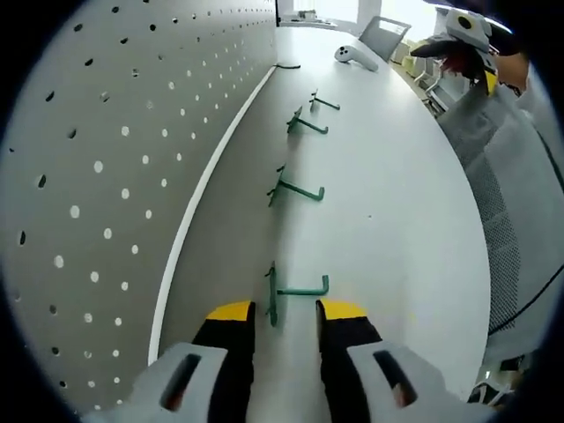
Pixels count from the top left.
Input: Order pixel (368,324) and pixel (291,55) by distance to the camera: which is closest? Reply in plain English.
Output: Of pixel (368,324) and pixel (291,55), the shallower in depth is pixel (368,324).
Input: Would you say pixel (307,163) or pixel (133,213) is farther from the camera? Reply in plain English.
Output: Of pixel (307,163) and pixel (133,213), the one farther from the camera is pixel (307,163).
Input: Give me the direct distance from pixel (133,213) to pixel (291,55). No need to be exact. Reply in plain English.
Output: Pixel (133,213) and pixel (291,55) sit about 56 centimetres from each other.
Input: What distance separates pixel (421,181) from the camera? No need to be exact. Reply in plain English.
Output: The z-distance from the camera to pixel (421,181) is 17 centimetres.
